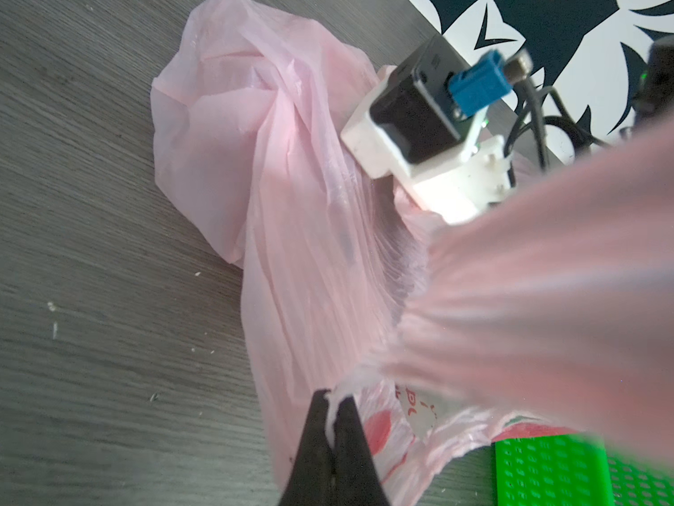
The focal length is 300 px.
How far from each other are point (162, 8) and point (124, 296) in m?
0.206

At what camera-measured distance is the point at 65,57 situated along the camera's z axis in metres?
0.171

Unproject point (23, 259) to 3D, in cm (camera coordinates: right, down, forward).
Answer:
(-15.5, 0.3, 14.0)

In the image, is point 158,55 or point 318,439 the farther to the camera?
point 158,55

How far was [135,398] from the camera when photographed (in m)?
0.153

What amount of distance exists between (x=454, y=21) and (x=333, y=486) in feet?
2.089

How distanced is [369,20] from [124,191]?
37.1 cm

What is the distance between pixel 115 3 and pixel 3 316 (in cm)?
20.2

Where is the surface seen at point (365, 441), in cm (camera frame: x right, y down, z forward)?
(0.7, 4.3, 7.5)

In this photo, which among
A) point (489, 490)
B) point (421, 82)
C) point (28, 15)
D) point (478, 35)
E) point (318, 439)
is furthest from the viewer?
point (478, 35)

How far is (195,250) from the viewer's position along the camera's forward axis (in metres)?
0.189

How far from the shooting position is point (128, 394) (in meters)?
0.152

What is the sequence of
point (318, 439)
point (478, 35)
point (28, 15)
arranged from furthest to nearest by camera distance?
point (478, 35) → point (28, 15) → point (318, 439)

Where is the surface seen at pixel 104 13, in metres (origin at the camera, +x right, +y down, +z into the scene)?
(-0.159, -0.153, 0.190)

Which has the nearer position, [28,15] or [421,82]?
[421,82]

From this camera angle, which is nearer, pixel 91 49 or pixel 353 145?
pixel 353 145

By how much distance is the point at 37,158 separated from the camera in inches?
6.00

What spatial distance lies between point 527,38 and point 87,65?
0.641 meters

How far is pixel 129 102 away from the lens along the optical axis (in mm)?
187

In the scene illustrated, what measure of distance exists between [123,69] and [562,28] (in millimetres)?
653

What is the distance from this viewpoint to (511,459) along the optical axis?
11.04 inches

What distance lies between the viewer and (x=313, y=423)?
0.263ft

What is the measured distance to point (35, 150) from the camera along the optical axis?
0.153 m
